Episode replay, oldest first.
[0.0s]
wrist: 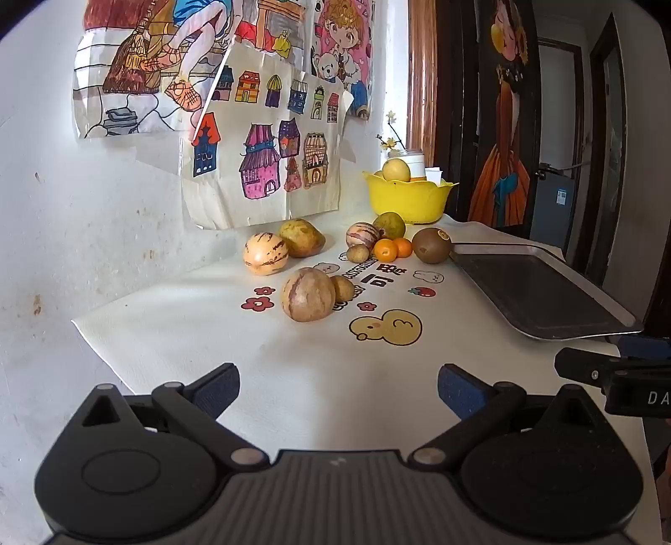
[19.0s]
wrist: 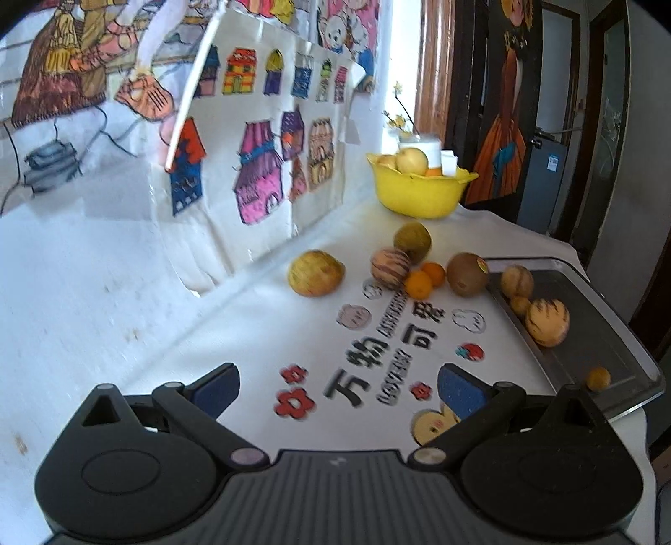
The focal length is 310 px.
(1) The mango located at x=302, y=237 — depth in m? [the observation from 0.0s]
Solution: 0.398m
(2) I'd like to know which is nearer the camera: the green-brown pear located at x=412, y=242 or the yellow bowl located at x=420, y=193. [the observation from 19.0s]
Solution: the green-brown pear
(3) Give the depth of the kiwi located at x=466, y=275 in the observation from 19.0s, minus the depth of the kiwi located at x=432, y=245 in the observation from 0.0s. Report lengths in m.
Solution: -0.060m
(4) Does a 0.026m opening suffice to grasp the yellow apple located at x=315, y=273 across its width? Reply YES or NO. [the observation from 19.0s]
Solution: NO
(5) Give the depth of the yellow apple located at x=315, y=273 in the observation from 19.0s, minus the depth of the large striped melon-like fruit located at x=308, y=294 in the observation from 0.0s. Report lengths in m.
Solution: 0.063m
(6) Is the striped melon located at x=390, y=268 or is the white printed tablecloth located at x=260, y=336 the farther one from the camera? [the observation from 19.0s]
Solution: the striped melon
